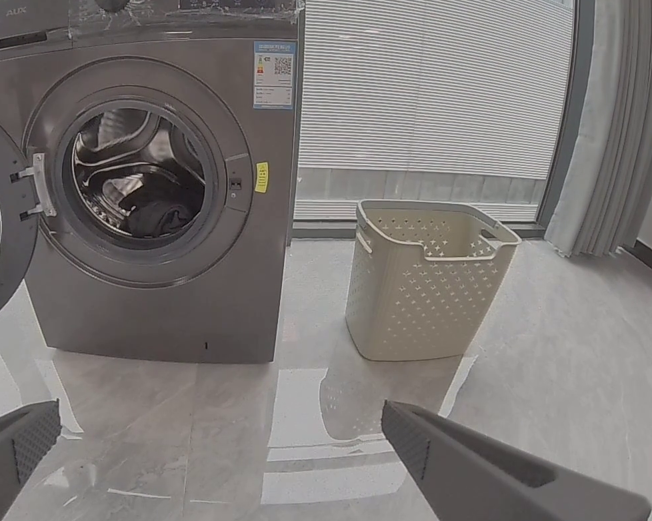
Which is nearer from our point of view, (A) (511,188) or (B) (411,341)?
(B) (411,341)

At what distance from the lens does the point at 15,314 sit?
0.750 meters

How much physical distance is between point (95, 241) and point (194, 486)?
509 millimetres

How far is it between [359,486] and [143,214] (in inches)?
27.05

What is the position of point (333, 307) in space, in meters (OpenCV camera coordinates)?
(0.024, 0.143, 1.086)

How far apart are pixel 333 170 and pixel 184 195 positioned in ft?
2.810

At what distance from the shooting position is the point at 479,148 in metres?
1.544

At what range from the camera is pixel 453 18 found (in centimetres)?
120.6

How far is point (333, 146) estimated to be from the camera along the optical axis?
1351 mm

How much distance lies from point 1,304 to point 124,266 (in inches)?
10.11

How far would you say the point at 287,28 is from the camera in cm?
47.1

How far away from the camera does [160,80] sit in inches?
18.21

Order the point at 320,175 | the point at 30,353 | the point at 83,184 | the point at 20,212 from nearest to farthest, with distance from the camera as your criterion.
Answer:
the point at 20,212
the point at 83,184
the point at 30,353
the point at 320,175

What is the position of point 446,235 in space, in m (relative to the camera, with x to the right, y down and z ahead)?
(0.352, -0.068, 1.031)

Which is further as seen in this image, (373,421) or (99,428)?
(373,421)

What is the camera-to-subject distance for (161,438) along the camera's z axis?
0.598m

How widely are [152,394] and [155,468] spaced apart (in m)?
0.182

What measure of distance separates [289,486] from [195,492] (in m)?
0.169

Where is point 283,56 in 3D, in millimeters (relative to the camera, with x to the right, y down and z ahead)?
(-51, -318, 491)

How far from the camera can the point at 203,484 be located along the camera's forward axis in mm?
544

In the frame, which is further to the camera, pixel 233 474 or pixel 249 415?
pixel 249 415

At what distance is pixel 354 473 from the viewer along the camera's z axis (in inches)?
24.86

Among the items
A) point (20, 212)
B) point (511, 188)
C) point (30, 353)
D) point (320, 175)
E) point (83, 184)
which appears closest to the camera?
point (20, 212)
